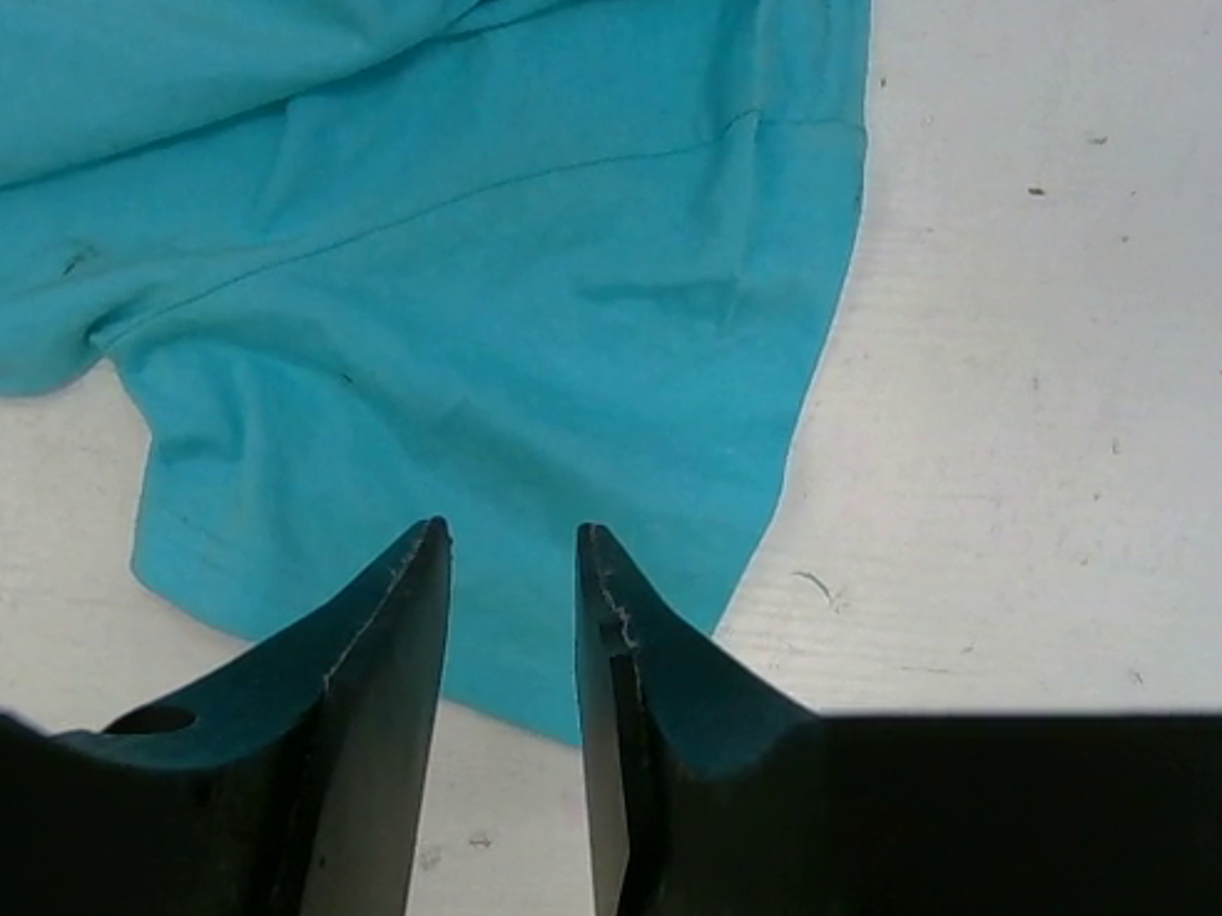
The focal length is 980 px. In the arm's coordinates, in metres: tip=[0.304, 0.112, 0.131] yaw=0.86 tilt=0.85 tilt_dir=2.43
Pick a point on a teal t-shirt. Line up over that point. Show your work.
Teal t-shirt: pixel (431, 153)
Spot straight below the gripper: (525, 486)
Error right in the picture: about -0.025 m
Error up in the picture: about 0.086 m
Picture right, in the arm's axes = (cos(yaw), sin(yaw)) = (cos(0.86), sin(0.86)) = (0.652, 0.758)
Picture up, in the arm's axes = (-sin(yaw), cos(yaw)) = (-0.758, 0.652)
Move = error right * picture right + error up * picture up = -0.025 * (0.652, 0.758) + 0.086 * (-0.758, 0.652) = (-0.081, 0.037) m
Goal = tip + move = (0.304, 0.112) + (-0.081, 0.037) = (0.223, 0.149) m
Length of the move = sqrt((-0.081)^2 + 0.037^2) = 0.089 m
Lined up before the move (within 0.02 m)? 0.089 >= 0.02, so no
